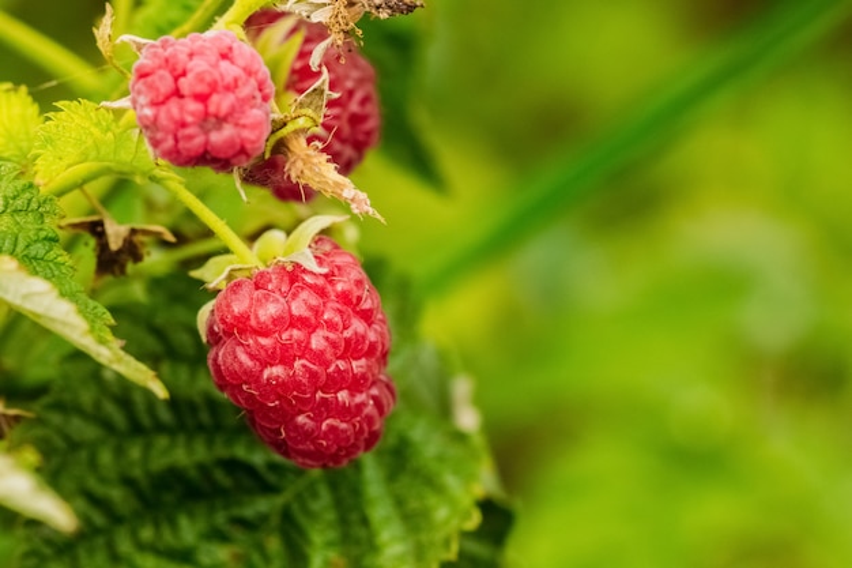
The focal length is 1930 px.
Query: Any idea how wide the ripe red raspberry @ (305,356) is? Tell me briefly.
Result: 0.7 inches wide.
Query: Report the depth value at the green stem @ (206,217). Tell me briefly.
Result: Roughly 7.4 inches from the viewpoint.
